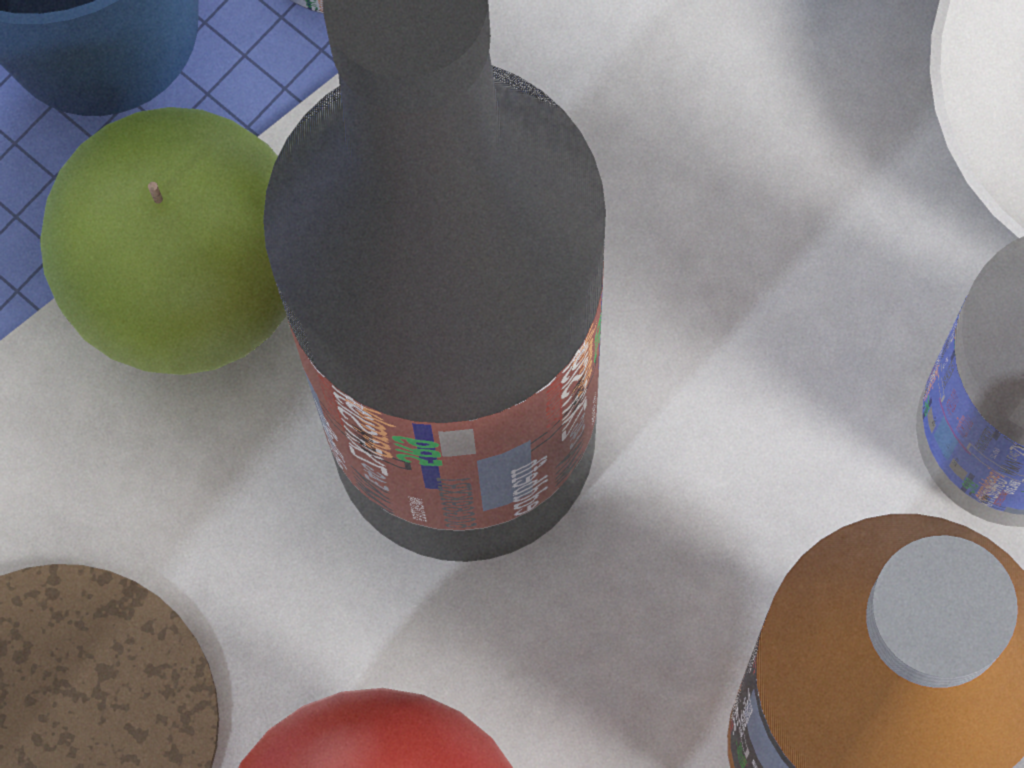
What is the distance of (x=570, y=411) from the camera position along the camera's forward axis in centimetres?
66.5

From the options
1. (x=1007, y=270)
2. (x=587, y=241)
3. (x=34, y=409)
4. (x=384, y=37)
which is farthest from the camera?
(x=34, y=409)

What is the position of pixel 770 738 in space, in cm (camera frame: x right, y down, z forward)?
(6.1, 8.4, 63.6)

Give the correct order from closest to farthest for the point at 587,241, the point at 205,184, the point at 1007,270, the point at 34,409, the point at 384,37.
the point at 384,37 < the point at 587,241 < the point at 1007,270 < the point at 205,184 < the point at 34,409

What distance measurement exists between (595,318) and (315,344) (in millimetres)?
70

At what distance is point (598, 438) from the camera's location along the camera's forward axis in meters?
0.77

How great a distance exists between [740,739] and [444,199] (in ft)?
0.71

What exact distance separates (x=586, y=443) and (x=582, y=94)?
128 millimetres

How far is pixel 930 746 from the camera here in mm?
591

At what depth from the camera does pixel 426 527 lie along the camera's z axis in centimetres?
72.6

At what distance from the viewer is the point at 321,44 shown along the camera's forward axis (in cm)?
81.0

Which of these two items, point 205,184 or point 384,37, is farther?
point 205,184

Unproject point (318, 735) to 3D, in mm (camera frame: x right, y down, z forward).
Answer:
(-49, 89, 681)

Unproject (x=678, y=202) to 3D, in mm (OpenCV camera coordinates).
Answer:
(49, -54, 792)

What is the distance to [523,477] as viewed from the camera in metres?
0.69

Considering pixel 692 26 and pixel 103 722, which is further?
pixel 692 26

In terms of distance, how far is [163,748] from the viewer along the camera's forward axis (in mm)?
746

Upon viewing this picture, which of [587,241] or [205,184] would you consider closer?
[587,241]

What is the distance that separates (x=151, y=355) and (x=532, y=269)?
0.20 metres

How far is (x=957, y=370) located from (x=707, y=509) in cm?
10.1

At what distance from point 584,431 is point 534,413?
2.87 inches

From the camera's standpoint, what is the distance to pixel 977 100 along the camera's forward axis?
78.4cm

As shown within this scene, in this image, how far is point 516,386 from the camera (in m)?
0.61
